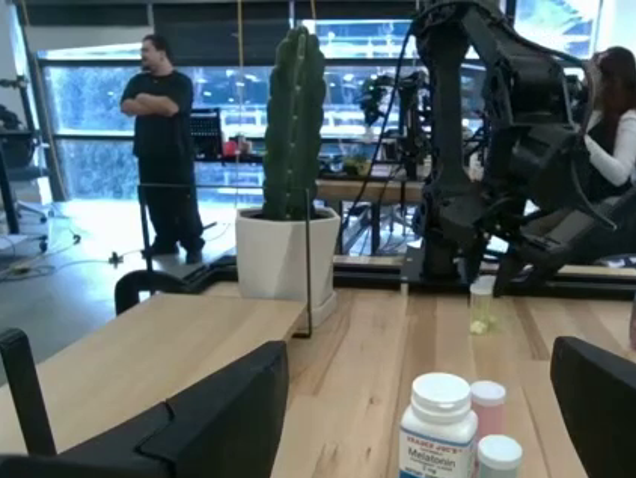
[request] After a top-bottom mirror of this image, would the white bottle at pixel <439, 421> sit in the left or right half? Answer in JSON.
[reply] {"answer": "right"}
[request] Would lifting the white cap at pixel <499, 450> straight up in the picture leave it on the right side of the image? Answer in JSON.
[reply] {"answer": "yes"}
